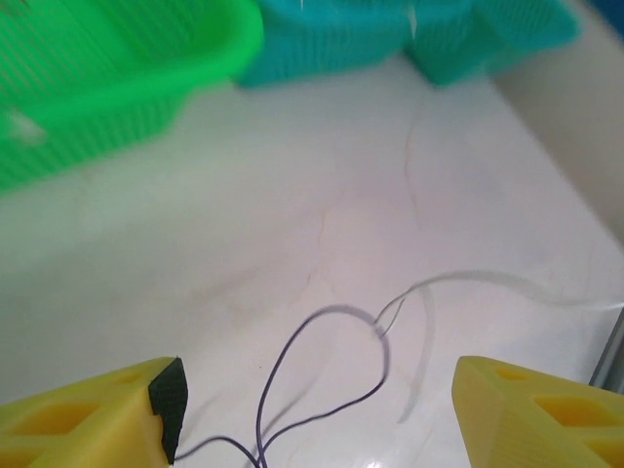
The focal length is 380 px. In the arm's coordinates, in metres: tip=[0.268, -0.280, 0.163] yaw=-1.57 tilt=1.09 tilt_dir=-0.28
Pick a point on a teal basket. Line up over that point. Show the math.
Teal basket: pixel (482, 36)
Spot straight below the gripper: (195, 429)
Error right in the picture ≈ 0.207 m
Error up in the picture ≈ 0.356 m
Picture right, in the arm's axes = (cos(yaw), sin(yaw)) = (cos(-1.57), sin(-1.57)) = (0.001, -1.000)
Picture up, in the arm's axes = (-sin(yaw), cos(yaw)) = (1.000, 0.001)
Move = error right × picture right + error up × picture up = 0.207 × (0.001, -1.000) + 0.356 × (1.000, 0.001) = (0.356, -0.207) m
Goal = tip + move = (0.268, -0.280) + (0.356, -0.207) = (0.624, -0.487) m
Length of the move = √(0.356² + (-0.207)²) = 0.412 m
Lined up before moving (within 0.02 m)? 0.412 ≥ 0.02, so no
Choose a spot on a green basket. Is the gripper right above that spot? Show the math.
Green basket: pixel (81, 101)
Spot straight below the gripper: (195, 429)
Error right in the picture ≈ -0.081 m
Error up in the picture ≈ 0.098 m
Picture right, in the arm's axes = (cos(yaw), sin(yaw)) = (cos(-1.57), sin(-1.57)) = (0.001, -1.000)
Picture up, in the arm's axes = (-sin(yaw), cos(yaw)) = (1.000, 0.001)
Move = error right × picture right + error up × picture up = -0.081 × (0.001, -1.000) + 0.098 × (1.000, 0.001) = (0.098, 0.081) m
Goal = tip + move = (0.268, -0.280) + (0.098, 0.081) = (0.366, -0.199) m
Length of the move = √(0.098² + 0.081²) = 0.127 m
Lined up (within 0.02 m)? 0.127 ≥ 0.02, so no
